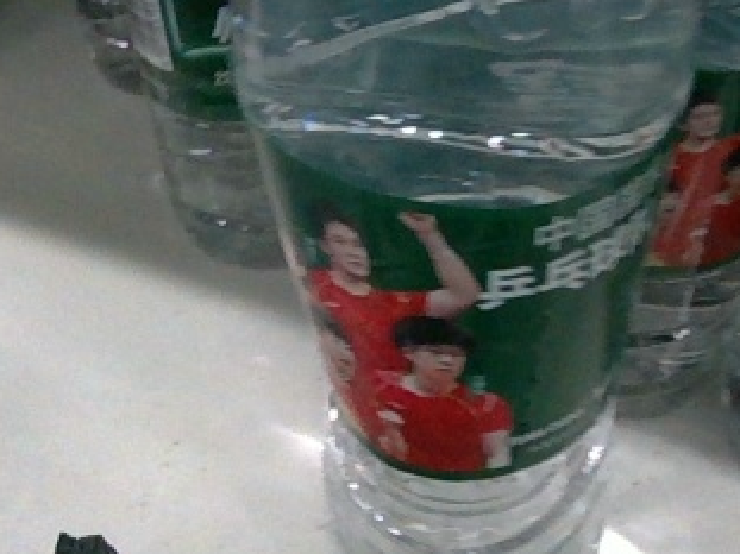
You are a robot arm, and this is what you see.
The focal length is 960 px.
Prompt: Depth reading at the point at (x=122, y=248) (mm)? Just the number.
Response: 336

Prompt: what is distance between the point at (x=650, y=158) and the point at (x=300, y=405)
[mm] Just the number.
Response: 177

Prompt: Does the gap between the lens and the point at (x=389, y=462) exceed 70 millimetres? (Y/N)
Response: Y

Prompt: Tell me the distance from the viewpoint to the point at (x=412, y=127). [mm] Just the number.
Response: 112

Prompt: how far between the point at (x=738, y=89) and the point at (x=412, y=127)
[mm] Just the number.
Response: 104

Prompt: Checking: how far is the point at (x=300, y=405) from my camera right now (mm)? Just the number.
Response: 279

